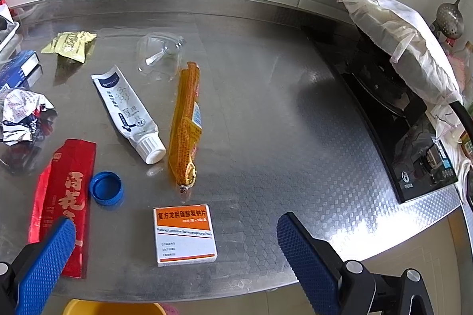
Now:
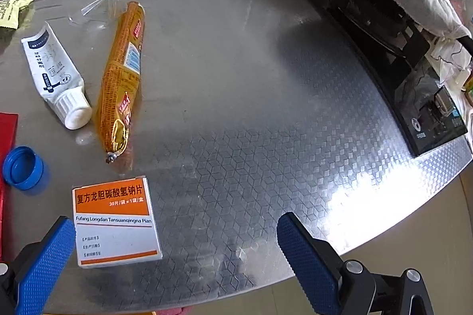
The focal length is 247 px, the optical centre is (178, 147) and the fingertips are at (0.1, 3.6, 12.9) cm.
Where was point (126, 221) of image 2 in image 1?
[194, 233]
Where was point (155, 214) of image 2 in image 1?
[213, 230]
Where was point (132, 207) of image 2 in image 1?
[198, 224]
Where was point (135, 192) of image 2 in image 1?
[200, 214]
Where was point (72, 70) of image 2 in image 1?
[146, 115]
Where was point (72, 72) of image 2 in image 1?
[146, 117]
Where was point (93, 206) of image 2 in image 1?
[170, 222]
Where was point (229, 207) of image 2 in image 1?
[259, 230]
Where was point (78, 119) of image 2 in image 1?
[155, 157]
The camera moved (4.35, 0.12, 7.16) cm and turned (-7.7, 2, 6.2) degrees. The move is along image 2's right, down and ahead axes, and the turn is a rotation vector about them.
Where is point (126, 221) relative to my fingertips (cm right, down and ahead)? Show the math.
In image 1: (194, 233)
Lens distortion: small
Without the rotation = (194, 233) rotated by (7.7, -2, -6.2) degrees = (192, 195)
Parallax in x = 192 − 126 = 66 px
Pixels from centre = 192 − 178 = 14 px
Depth = (focal length × move right − pixels from centre × move ahead) / parallax = (247 × 4.35 − 14 × 7.16) / 66 = (1074.45 − 100.24) / 66 = 974.21 / 66 = 14.8 cm
Right of the camera ≈ -3.2 cm
Down from the camera ≈ 4.6 cm
From the fingertips = (right, down, depth) − fingertips = (-3.2, 4.6, 14.8) − (0.1, 3.6, 12.9) = (-3.3, 1.0, 1.9) cm
Would closing now pinch that exact spot? maybe
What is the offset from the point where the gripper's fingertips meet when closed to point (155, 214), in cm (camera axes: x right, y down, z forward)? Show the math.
In image 1: (213, 230)
Lens distortion: too large to triangulate
Depth by eye ≈ 15.8 cm
Right of the camera = (x − centre x) × depth / focal length = (155 − 178) × 15.8 / 247 = -1.5 cm
Down from the camera = (y − centre y) × depth / focal length = (214 − 147) × 15.8 / 247 = 4.3 cm
From the fingertips = (right, down, depth) − fingertips = (-1.5, 4.3, 15.8) − (0.1, 3.6, 12.9) = (-1.6, 0.7, 2.9) cm
Would closing now pinch that exact spot? no
